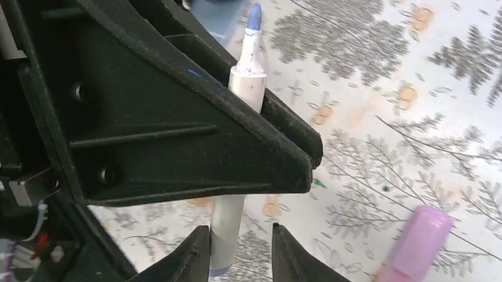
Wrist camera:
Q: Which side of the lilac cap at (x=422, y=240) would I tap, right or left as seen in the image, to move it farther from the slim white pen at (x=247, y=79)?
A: left
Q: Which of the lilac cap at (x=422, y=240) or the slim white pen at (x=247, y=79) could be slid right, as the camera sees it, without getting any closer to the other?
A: the lilac cap
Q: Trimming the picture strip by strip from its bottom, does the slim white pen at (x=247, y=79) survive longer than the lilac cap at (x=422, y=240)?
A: yes
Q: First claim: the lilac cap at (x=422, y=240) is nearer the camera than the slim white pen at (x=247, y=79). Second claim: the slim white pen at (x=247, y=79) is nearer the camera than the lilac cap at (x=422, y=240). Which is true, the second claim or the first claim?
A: the second claim
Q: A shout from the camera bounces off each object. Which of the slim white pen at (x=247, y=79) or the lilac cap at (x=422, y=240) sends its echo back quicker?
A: the slim white pen
